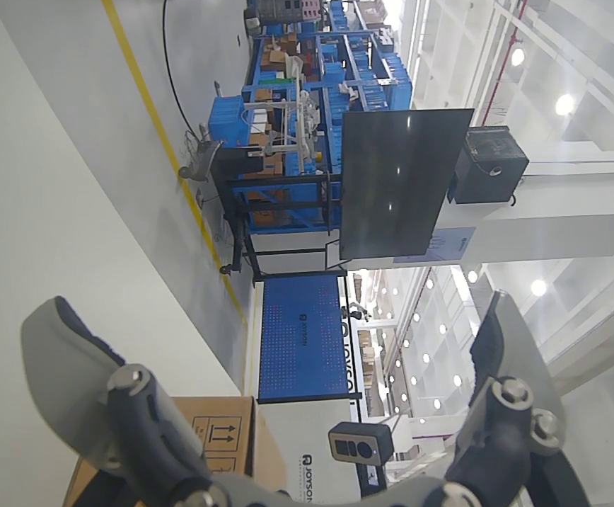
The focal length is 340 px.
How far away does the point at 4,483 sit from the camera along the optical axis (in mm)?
230

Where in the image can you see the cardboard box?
(233, 465)

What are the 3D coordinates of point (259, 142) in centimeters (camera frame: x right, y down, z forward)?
(-39.3, -91.4, 291.4)

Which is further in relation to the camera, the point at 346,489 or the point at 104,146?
the point at 346,489

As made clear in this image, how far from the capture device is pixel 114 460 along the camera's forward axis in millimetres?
72

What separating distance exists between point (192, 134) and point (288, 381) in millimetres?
2312

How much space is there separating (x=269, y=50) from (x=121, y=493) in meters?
4.99

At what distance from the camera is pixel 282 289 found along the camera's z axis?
397.4cm

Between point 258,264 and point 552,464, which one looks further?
point 258,264

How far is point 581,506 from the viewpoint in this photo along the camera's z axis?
0.195 feet

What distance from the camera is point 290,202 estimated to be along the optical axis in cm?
302.3

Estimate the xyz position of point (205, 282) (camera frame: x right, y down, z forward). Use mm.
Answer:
(-731, 208, 2486)

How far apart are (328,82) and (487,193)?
2220 mm

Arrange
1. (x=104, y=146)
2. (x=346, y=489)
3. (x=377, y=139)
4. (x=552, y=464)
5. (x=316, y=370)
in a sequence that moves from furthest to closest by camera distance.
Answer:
1. (x=316, y=370)
2. (x=346, y=489)
3. (x=377, y=139)
4. (x=104, y=146)
5. (x=552, y=464)

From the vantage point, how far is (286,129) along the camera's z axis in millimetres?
3037

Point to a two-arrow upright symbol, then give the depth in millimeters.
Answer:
[216, 429], 298 millimeters

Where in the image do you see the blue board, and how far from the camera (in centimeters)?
[293, 373], 331.2 centimeters

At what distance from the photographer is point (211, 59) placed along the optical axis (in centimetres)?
299.9

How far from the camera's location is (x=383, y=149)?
7.367 feet

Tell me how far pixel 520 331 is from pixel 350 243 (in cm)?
285.3
